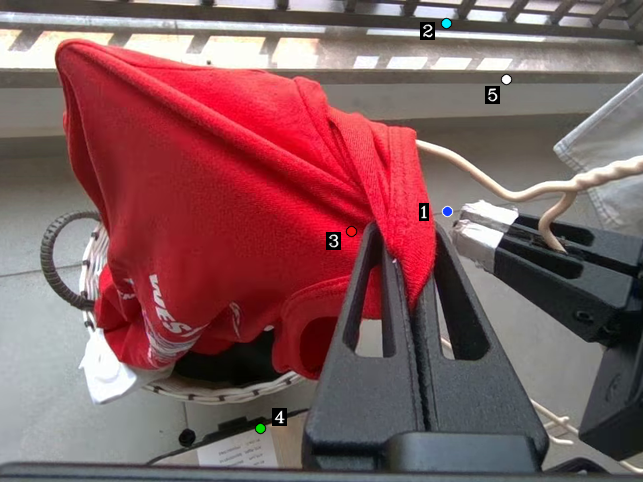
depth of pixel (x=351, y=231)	16.7cm.
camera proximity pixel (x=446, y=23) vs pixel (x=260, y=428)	Pixel (x=260, y=428).
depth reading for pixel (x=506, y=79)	100.2cm.
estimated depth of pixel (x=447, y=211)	114.1cm.
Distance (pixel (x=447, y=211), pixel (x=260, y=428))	74.2cm.
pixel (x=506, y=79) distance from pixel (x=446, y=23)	21.2cm.
